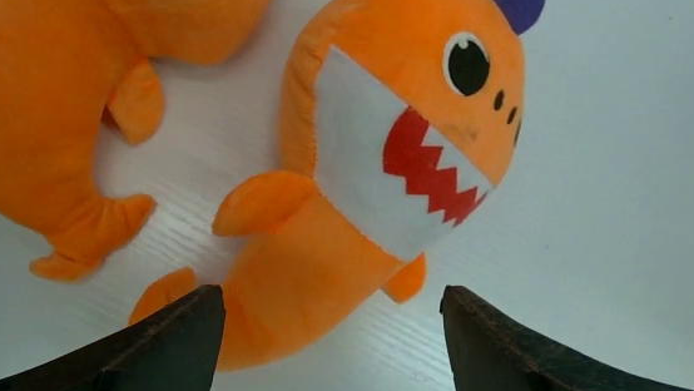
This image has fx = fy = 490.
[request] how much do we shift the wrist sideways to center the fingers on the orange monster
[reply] The left-right offset of the orange monster with respect to the end effector is 20 millimeters to the right.
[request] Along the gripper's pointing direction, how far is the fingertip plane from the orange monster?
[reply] Moving straight along its axis, the tool tip reaches the level of the orange monster after 64 millimeters.
